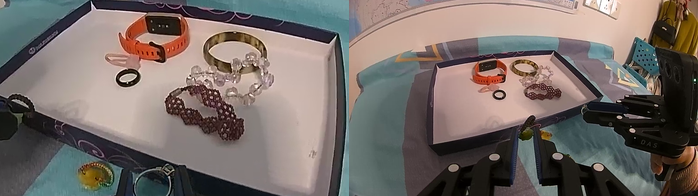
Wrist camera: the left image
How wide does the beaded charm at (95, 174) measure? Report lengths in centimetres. about 2.4cm
